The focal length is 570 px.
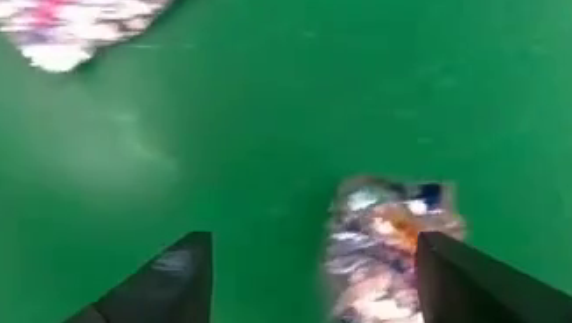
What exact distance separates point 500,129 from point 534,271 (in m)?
0.034

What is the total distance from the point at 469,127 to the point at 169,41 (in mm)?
72

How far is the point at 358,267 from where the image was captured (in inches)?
4.94

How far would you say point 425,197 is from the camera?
5.11 inches

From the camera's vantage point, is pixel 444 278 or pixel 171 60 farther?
pixel 171 60

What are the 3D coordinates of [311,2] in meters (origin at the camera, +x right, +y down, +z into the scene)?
(0.006, -0.037, 0.133)

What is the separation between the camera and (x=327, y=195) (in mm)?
132

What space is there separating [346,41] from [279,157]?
31mm

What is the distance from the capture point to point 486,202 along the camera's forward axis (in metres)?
0.134

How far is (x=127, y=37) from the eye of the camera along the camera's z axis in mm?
129

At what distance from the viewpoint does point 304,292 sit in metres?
0.131

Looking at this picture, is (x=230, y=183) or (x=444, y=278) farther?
(x=230, y=183)

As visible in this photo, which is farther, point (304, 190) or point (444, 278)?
point (304, 190)

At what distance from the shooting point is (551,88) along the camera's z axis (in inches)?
5.34

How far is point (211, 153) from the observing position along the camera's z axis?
0.429ft

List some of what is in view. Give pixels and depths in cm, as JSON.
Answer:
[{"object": "single silvery sweet", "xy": [383, 262], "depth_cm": 12.5}]

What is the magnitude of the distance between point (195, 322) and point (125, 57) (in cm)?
6.8

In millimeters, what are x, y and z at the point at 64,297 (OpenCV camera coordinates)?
(-50, 31, 128)
